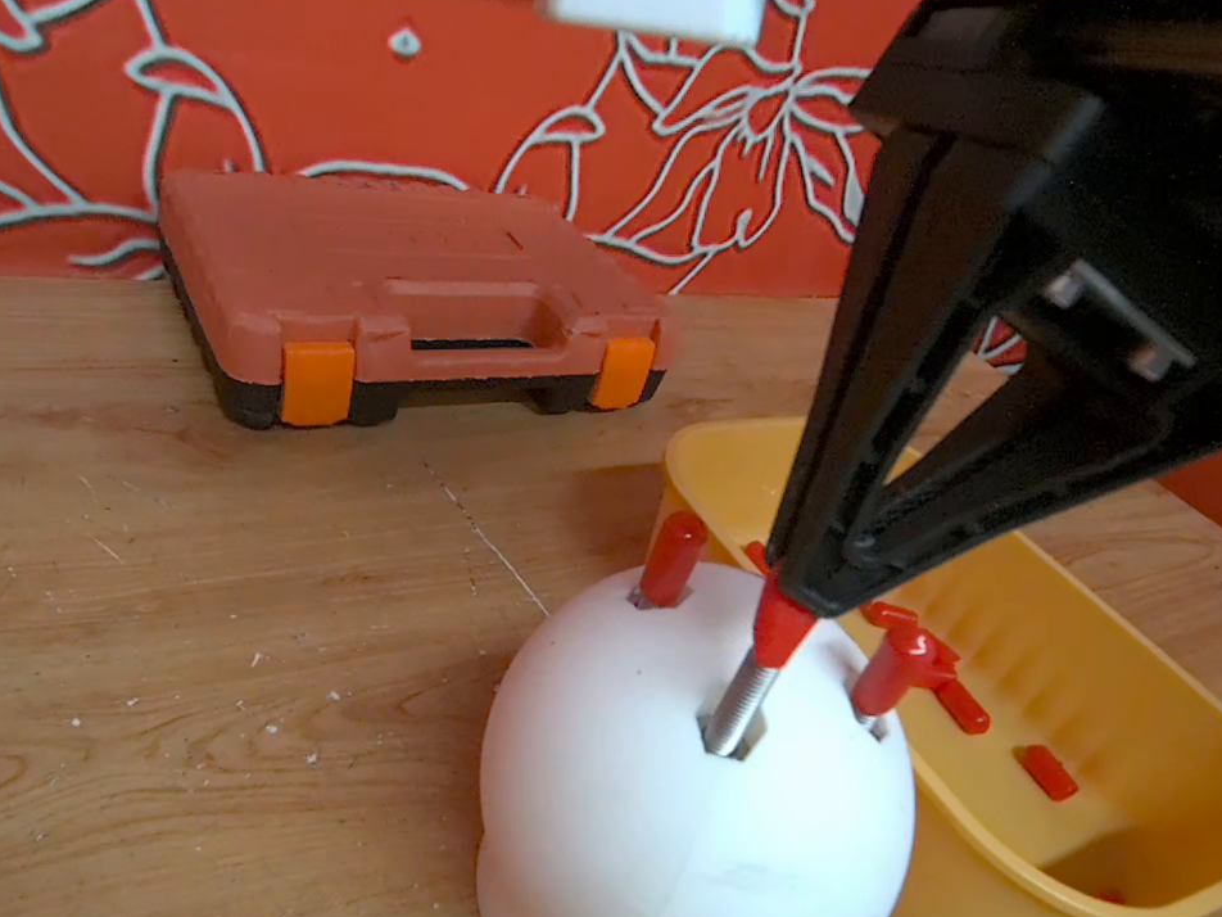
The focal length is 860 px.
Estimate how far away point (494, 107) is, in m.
0.582
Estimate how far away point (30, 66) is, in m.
0.454
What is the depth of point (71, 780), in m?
0.271
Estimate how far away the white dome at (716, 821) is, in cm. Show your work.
Real size ~ 10.6 cm
Edges: (493, 704), (893, 915)
Apparent size = sqrt((893 - 493)**2 + (915 - 704)**2) = 452 px
Distance from the camera = focal length * real size / apparent size = 860 * 10.6 / 452 = 20.2 cm
